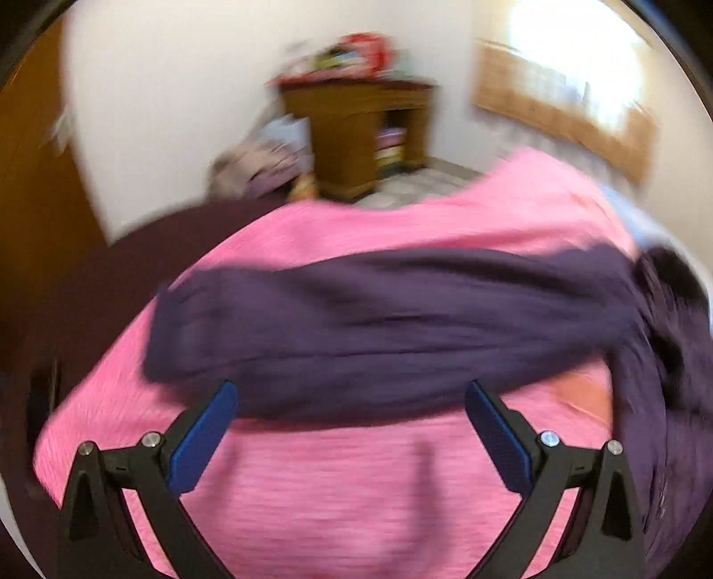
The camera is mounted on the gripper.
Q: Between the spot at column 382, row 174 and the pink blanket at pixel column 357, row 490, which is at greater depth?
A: spot at column 382, row 174
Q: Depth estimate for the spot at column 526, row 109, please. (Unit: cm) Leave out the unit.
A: 116.9
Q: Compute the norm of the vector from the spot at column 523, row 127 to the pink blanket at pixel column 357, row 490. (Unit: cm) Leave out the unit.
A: 216.6
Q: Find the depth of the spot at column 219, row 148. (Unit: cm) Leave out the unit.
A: 112.9
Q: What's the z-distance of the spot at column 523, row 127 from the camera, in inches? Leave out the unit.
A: 51.4
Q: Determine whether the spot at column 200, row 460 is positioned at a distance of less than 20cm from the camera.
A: yes
